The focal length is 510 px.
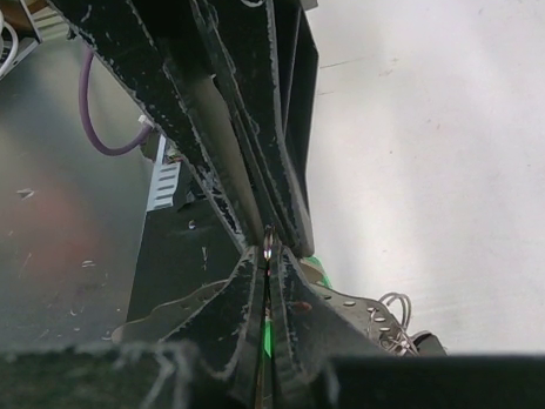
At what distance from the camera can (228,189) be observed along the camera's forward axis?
5.56 inches

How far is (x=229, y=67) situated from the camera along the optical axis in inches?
4.97

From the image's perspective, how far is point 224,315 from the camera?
0.092m

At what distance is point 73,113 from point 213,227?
10.90 inches

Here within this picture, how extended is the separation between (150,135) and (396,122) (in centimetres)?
25.4

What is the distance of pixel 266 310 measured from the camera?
100mm

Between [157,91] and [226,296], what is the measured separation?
0.192 feet

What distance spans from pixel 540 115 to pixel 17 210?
506 millimetres

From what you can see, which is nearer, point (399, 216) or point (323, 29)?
point (399, 216)

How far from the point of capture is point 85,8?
4.63 inches

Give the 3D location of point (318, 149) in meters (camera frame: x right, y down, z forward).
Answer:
(0.042, -0.050, 0.460)

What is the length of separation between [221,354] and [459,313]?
0.984 ft

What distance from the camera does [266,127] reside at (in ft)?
0.440

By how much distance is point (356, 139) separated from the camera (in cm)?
45.5

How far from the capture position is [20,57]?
27.00 inches

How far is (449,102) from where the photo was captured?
0.452 metres

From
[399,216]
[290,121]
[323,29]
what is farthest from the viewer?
[323,29]

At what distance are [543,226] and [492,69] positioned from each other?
0.567 ft

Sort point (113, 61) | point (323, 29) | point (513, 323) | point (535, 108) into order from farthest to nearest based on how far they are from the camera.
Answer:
point (323, 29)
point (535, 108)
point (513, 323)
point (113, 61)

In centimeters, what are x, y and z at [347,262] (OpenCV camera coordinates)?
(5.6, 4.4, 38.4)

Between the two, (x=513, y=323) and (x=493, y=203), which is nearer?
(x=513, y=323)

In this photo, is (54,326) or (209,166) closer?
(209,166)

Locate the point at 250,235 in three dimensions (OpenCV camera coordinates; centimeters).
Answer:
(-0.6, 0.9, 14.7)
